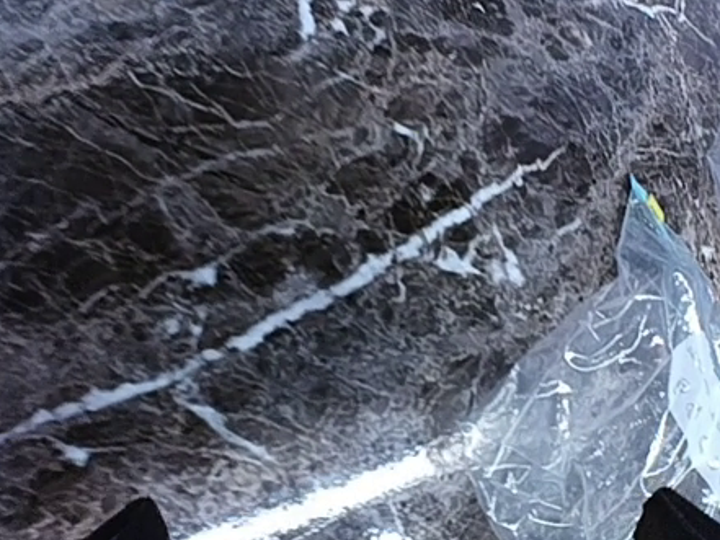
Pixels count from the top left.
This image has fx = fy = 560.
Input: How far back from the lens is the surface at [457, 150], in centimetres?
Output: Seen from the camera, the surface at [457, 150] lies at a depth of 22.2 cm.
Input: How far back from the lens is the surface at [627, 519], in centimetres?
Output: Seen from the camera, the surface at [627, 519] lies at a depth of 24.1 cm.
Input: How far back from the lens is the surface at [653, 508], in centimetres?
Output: Seen from the camera, the surface at [653, 508] lies at a depth of 8.7 cm.
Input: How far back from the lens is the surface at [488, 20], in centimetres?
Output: Seen from the camera, the surface at [488, 20] lies at a depth of 23.8 cm.
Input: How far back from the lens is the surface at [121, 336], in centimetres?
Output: Seen from the camera, the surface at [121, 336] lies at a depth of 16.3 cm.
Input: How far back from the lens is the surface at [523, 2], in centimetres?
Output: Seen from the camera, the surface at [523, 2] lies at a depth of 25.0 cm.
